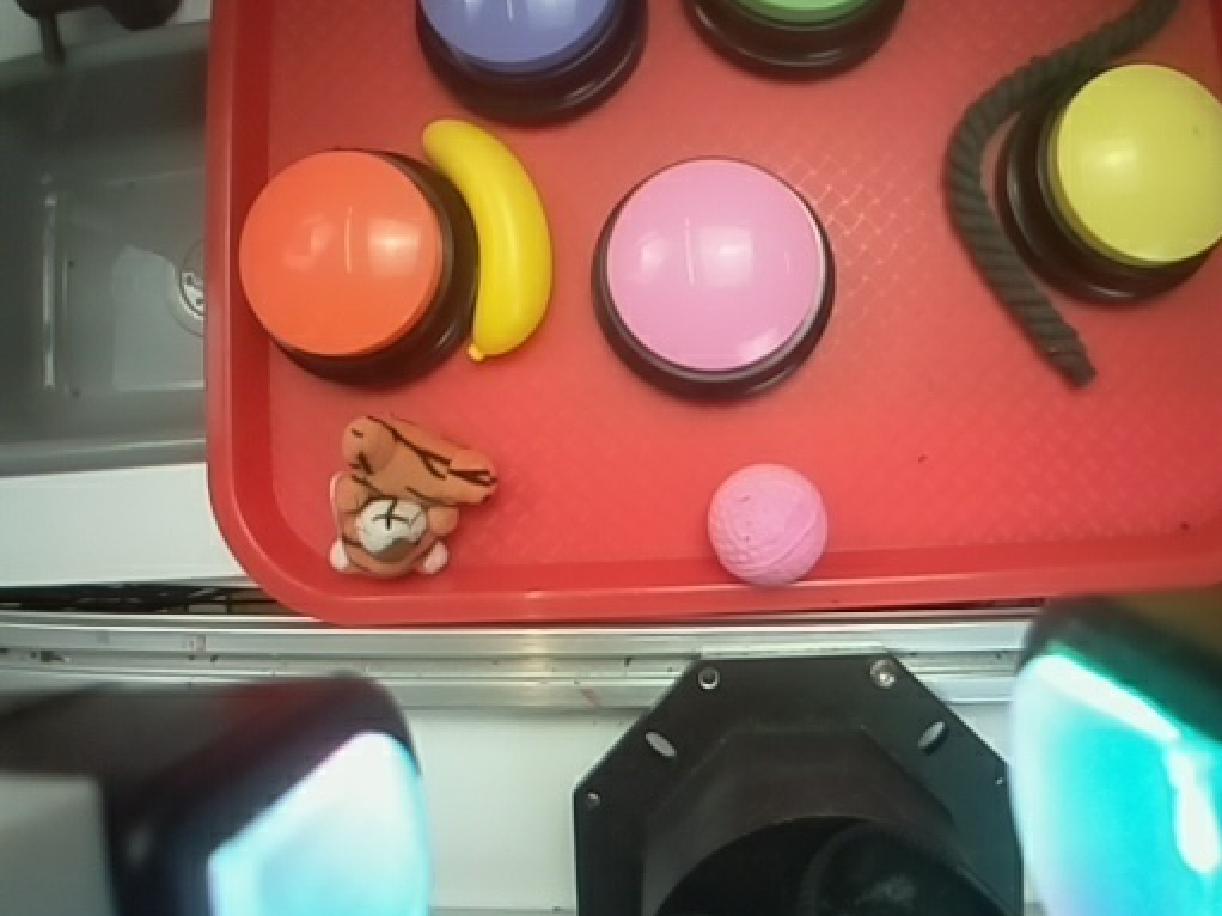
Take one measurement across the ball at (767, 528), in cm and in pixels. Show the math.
Actual size ≈ 4.0 cm
Endpoints: (767, 465), (767, 587)
Apparent size = 587 - 465 = 122 px
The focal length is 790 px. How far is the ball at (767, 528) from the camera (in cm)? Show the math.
Distance from the camera = focal length · actual size / apparent size = 790 · 4.0 / 122 = 25.9 cm
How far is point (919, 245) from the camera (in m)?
0.293
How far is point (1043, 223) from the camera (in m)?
0.277
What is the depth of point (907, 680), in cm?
27.3
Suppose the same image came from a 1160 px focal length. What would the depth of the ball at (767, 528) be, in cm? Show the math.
Distance from the camera = focal length · actual size / apparent size = 1160 · 4.0 / 122 = 38.0 cm
